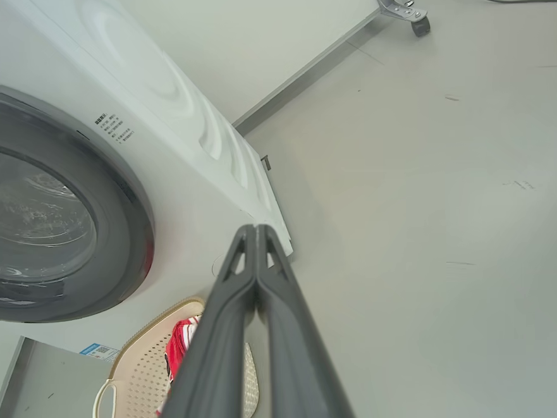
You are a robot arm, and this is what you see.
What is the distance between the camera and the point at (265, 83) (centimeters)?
110.3 centimeters
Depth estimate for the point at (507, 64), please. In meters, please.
0.701 meters
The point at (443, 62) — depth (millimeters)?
826 millimeters
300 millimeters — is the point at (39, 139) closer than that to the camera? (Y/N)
N
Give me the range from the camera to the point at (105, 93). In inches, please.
16.0 inches
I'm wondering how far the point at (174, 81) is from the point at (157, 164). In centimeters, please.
30.7 centimeters
